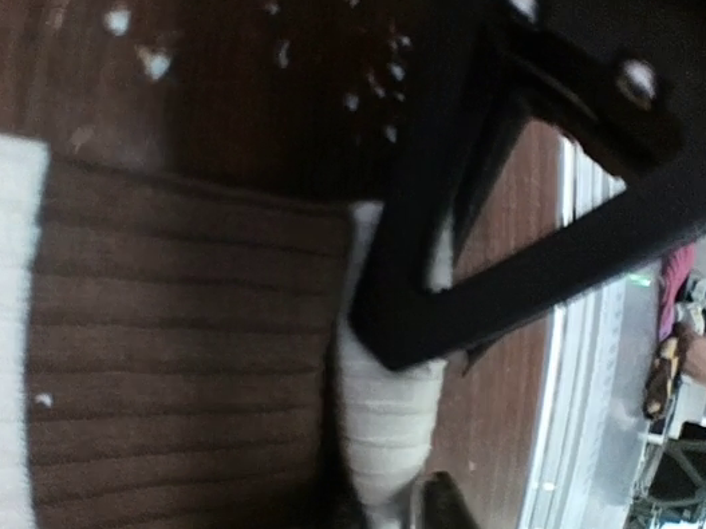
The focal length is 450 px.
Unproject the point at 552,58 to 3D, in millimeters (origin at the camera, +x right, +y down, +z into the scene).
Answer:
(31, -32, 61)

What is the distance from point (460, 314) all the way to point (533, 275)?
0.55 inches

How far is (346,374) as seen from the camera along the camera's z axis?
8.4cm

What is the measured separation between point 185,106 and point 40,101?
0.022m

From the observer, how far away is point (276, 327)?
0.080 meters

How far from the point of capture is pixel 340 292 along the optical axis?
8.9 cm

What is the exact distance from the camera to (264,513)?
0.264ft

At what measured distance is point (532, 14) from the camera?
0.057 m

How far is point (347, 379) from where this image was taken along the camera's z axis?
0.275 ft

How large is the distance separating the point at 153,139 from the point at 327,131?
0.035 metres

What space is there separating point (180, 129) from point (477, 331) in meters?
0.056

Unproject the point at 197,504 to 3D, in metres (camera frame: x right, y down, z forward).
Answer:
(-0.028, 0.043, 0.070)

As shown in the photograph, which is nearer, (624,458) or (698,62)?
(698,62)

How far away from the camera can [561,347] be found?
0.622 ft

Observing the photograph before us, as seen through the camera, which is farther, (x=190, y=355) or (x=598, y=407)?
(x=598, y=407)

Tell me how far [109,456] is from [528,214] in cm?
14.3

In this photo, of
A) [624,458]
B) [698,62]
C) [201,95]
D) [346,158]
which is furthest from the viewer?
[624,458]

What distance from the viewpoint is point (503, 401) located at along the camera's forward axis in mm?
151

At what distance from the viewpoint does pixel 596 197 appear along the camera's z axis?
0.207m

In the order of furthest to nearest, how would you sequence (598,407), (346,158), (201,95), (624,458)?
(624,458) → (598,407) → (346,158) → (201,95)

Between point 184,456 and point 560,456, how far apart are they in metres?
0.215

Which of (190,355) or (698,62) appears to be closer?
(698,62)

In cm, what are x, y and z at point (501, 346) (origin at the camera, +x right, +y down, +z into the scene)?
(5.0, 2.8, 14.5)
